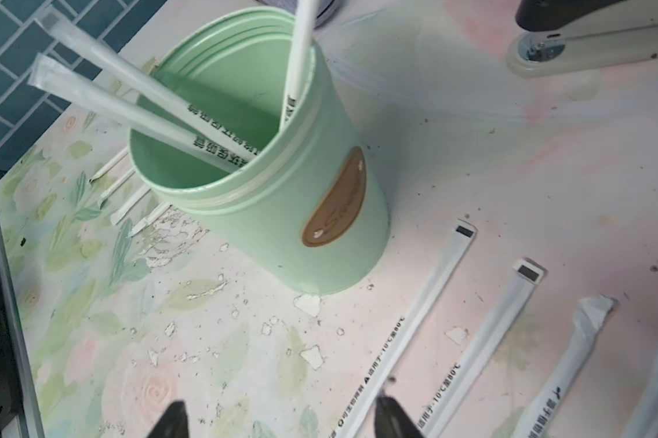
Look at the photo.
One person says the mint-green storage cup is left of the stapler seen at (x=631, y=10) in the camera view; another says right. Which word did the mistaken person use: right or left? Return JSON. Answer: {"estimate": "right"}
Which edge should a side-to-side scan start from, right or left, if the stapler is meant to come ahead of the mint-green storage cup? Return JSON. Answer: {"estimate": "right"}
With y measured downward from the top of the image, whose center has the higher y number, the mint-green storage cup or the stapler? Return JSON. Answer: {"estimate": "the mint-green storage cup"}
